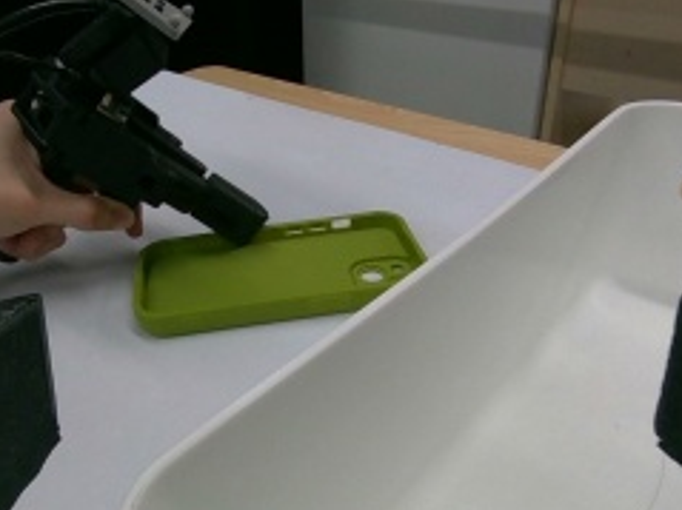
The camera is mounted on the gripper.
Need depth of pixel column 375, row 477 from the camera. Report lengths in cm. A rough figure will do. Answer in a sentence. The camera sees pixel column 375, row 477 at a depth of 19 centimeters.
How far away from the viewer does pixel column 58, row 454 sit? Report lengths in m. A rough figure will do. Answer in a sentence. Pixel column 58, row 454 lies at roughly 0.23 meters from the camera.
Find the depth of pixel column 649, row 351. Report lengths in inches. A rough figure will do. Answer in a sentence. In this image, the depth of pixel column 649, row 351 is roughly 11 inches.
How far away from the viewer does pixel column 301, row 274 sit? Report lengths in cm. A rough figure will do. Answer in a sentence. The distance from the camera to pixel column 301, row 274 is 33 centimeters.
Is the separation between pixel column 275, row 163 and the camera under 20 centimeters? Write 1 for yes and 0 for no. 0
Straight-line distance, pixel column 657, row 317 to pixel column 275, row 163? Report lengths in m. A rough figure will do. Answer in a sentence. The segment joining pixel column 657, row 317 and pixel column 275, row 163 has a length of 0.28 meters.
